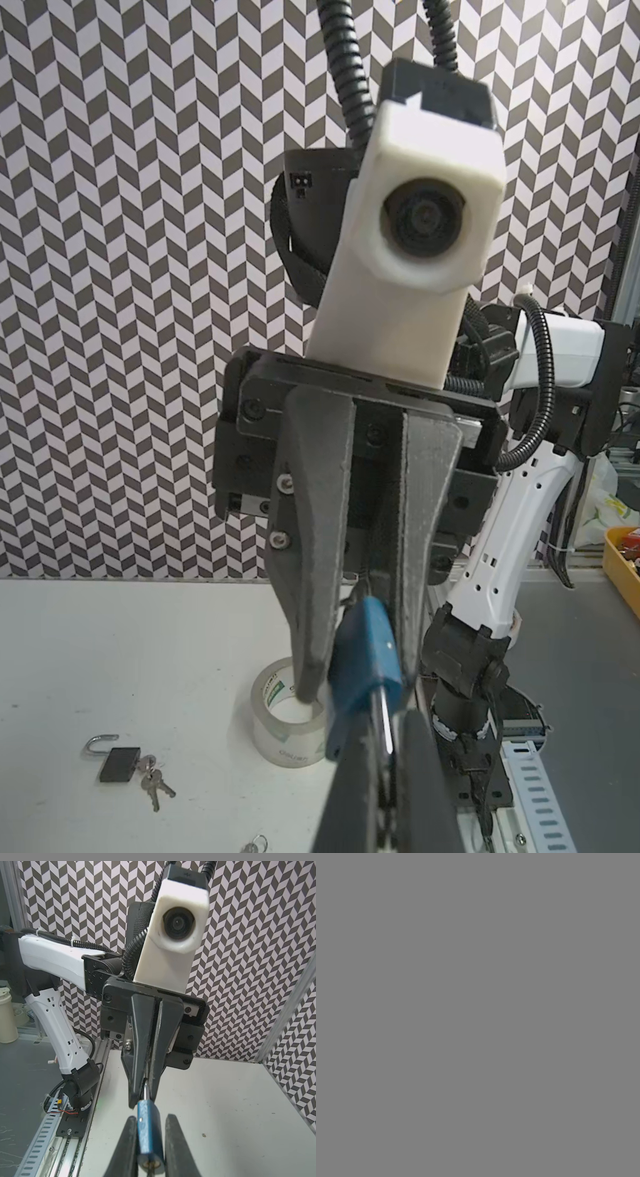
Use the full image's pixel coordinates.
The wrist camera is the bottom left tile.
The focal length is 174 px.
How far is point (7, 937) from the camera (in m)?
0.327
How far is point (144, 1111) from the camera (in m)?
0.084
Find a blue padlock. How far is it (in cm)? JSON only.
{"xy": [149, 1129], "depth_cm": 7.6}
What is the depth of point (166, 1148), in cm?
6.8
